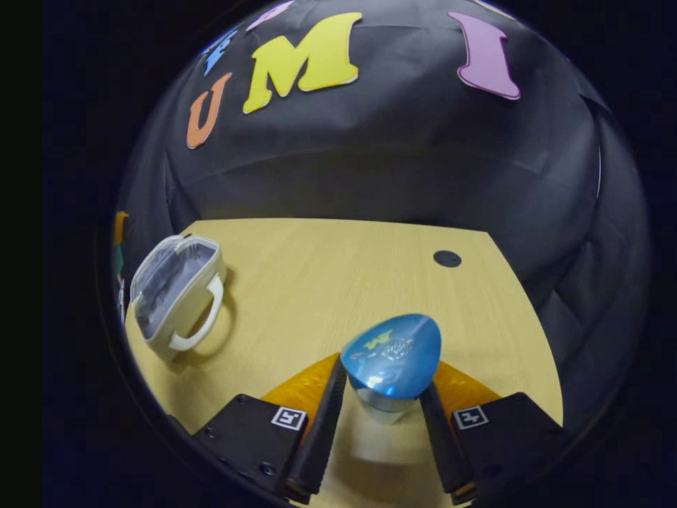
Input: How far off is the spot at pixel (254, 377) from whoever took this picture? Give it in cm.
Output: That's 24.7 centimetres.
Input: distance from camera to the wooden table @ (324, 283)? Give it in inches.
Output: Somewhere near 14.9 inches.
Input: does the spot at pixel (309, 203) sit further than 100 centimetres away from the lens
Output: no
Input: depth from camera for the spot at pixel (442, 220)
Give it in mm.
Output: 579 millimetres from the camera.
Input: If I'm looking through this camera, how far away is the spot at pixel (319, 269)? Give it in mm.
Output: Looks like 412 millimetres.
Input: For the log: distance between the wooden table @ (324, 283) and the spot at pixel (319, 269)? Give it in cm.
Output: Approximately 4.4 centimetres.
